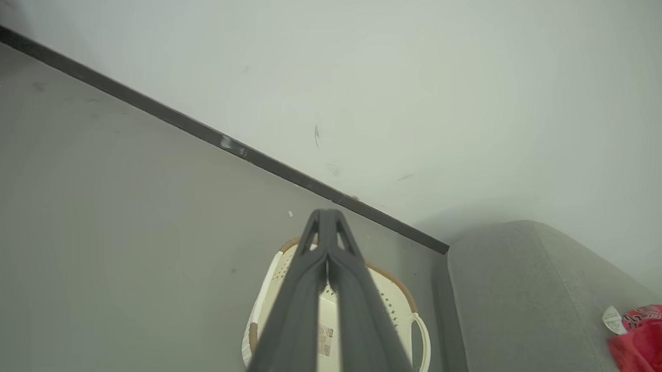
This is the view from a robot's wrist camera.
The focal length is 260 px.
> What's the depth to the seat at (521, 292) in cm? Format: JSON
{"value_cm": 48.5}
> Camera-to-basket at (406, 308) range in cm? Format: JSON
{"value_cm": 49.0}
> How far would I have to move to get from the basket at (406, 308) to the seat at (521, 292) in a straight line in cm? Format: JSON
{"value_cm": 22.5}
